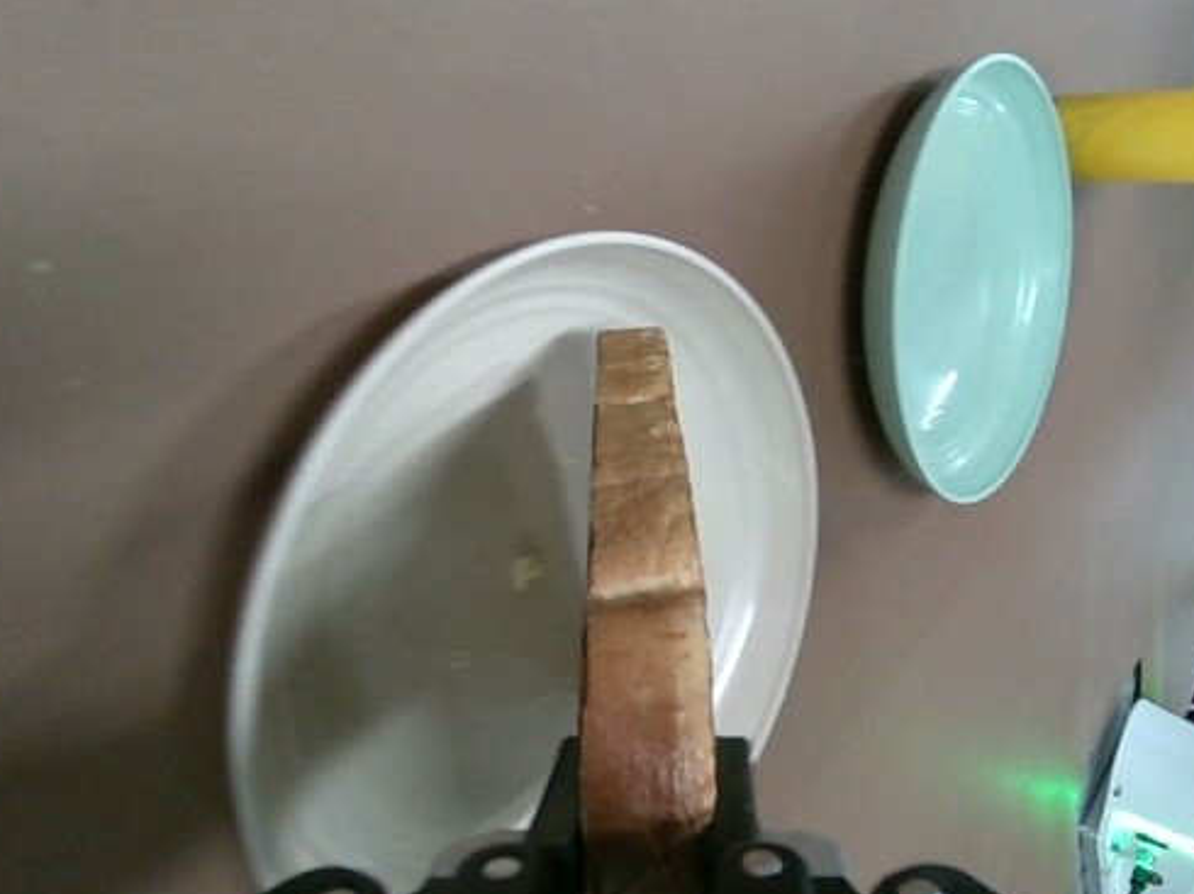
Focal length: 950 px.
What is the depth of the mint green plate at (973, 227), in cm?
40.4
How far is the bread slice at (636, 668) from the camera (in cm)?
13.5
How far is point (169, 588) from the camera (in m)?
0.178
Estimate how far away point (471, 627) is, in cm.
23.2
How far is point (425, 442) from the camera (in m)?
0.213
